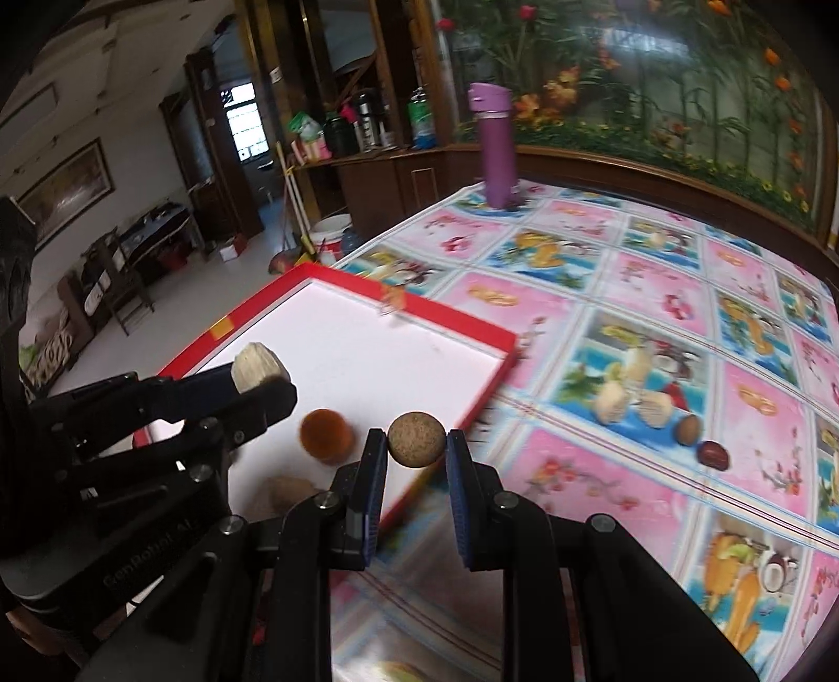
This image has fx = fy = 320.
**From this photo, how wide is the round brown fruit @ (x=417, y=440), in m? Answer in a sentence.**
The round brown fruit @ (x=417, y=440) measures 0.021 meters across.

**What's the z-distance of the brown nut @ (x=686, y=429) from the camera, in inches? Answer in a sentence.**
In camera coordinates, the brown nut @ (x=686, y=429) has a depth of 5.9 inches.

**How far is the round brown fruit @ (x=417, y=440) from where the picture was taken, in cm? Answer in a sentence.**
From the lens, the round brown fruit @ (x=417, y=440) is about 11.2 centimeters away.

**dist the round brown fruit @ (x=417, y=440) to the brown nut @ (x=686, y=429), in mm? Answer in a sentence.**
The brown nut @ (x=686, y=429) lies at a distance from the round brown fruit @ (x=417, y=440) of about 181 millimeters.

